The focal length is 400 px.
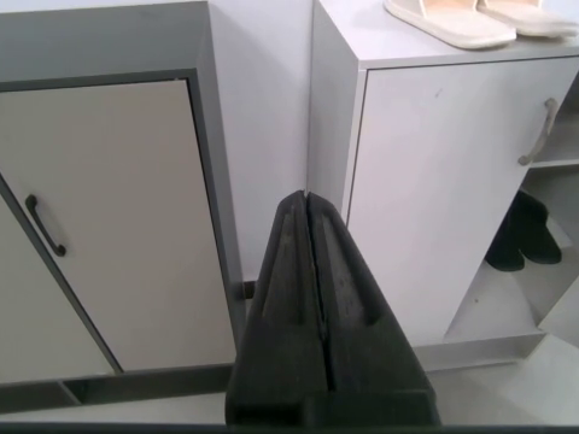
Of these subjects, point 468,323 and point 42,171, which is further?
point 468,323

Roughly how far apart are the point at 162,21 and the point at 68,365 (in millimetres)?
611

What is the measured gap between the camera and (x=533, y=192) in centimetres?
82.0

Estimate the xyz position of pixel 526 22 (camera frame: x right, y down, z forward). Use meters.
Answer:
(0.250, -0.206, 0.425)

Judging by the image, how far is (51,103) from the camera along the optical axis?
1.259 feet

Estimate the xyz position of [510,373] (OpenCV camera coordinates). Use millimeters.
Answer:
(494, 350, 887)

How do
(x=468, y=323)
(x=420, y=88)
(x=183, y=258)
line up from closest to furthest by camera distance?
1. (x=420, y=88)
2. (x=183, y=258)
3. (x=468, y=323)

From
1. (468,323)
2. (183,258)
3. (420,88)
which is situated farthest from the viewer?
(468,323)

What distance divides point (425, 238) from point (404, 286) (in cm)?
11.2

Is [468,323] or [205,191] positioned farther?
[468,323]

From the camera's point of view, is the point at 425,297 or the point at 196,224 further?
the point at 425,297

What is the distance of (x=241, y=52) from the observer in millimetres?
615

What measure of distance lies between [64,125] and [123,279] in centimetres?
24.6

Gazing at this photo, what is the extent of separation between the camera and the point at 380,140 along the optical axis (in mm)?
455

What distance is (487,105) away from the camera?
1.451 ft

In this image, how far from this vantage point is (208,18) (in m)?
0.54

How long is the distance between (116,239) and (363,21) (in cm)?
41.5

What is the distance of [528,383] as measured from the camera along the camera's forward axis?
34.27 inches

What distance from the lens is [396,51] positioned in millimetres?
408

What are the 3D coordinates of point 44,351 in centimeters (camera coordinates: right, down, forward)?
(-42.4, 23.3, 65.5)

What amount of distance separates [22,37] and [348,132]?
0.40 meters

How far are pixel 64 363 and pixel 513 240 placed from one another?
2.746 feet

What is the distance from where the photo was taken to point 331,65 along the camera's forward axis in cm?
50.9
